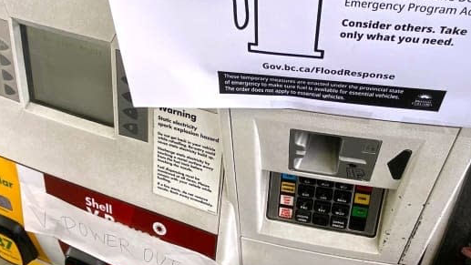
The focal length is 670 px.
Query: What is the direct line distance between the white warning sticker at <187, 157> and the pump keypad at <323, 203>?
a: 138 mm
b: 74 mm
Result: a
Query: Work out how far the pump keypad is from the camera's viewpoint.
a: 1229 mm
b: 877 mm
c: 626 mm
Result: c
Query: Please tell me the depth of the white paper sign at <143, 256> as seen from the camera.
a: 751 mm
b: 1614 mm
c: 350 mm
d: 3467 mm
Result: a
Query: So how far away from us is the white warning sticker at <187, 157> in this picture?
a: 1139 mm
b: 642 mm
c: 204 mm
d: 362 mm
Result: b
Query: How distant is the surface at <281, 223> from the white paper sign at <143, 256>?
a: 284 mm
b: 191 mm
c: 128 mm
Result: b
